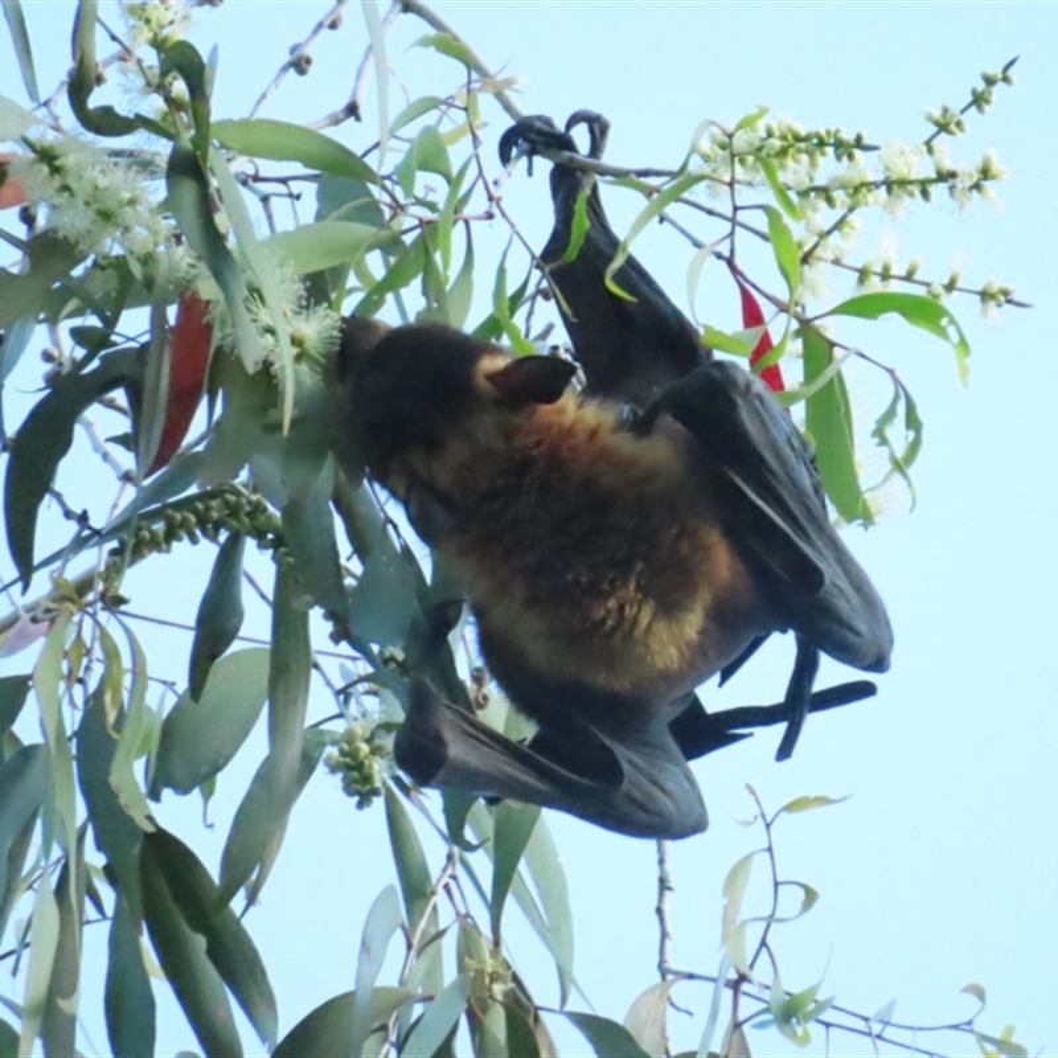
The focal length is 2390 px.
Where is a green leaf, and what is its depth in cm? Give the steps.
Position in the image: (259, 275)
Endpoints: (217, 151), (288, 429)
Apparent span = sqrt((288 - 217)**2 + (429 - 151)**2) = 287 px
True span ~ 9.2 cm
Depth = focal length * true span / apparent span = 2390 * 9.2 / 287 = 76.6 cm
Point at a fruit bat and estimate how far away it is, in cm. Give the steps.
Position in the image: (603, 538)
Endpoints: (503, 142), (704, 824)
Apparent span = sqrt((704 - 503)**2 + (824 - 142)**2) = 711 px
True span ~ 27.1 cm
Depth = focal length * true span / apparent span = 2390 * 27.1 / 711 = 91.1 cm
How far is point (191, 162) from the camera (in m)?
0.771
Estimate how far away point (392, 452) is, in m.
0.894
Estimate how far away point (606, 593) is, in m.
0.900
